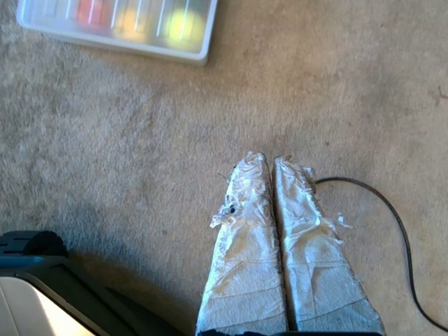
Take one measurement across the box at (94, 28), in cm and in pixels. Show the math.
True span ~ 26.1 cm
Endpoints: (25, 28), (212, 28)
Apparent span = 212 - 25 = 187 px
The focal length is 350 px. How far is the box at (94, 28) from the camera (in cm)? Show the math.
Distance = focal length * true span / apparent span = 350 * 26.1 / 187 = 48.9 cm
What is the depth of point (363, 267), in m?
0.576
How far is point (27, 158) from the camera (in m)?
0.576
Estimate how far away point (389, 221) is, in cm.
57.0
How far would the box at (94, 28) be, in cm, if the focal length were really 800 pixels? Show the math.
Distance = focal length * true span / apparent span = 800 * 26.1 / 187 = 111.7 cm
